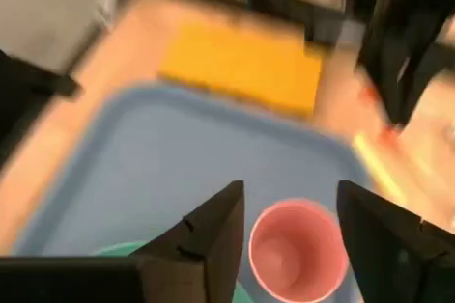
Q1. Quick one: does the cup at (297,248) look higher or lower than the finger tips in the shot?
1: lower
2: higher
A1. 1

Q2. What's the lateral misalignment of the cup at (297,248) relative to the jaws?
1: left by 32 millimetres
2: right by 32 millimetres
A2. 2

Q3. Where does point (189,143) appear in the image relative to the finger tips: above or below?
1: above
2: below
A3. 1

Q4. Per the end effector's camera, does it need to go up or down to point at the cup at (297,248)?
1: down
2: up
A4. 1

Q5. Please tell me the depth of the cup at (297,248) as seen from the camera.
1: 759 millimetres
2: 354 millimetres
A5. 2

